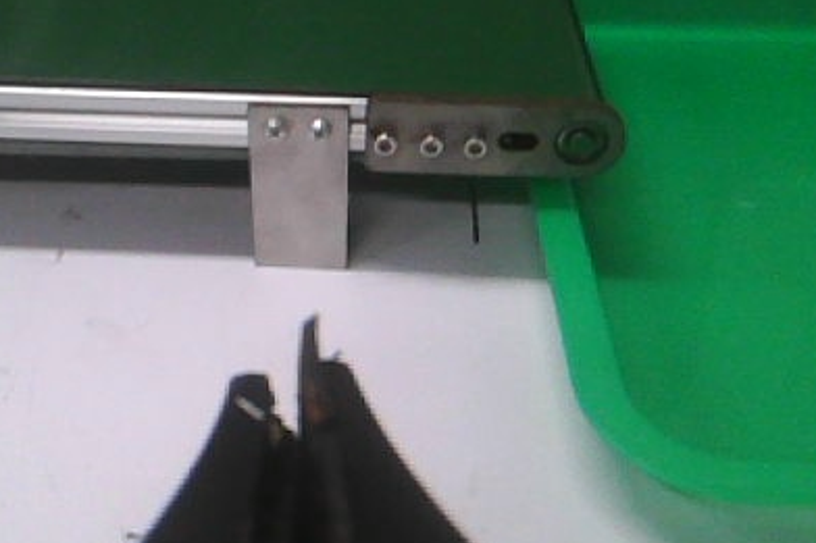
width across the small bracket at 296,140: 32 millimetres
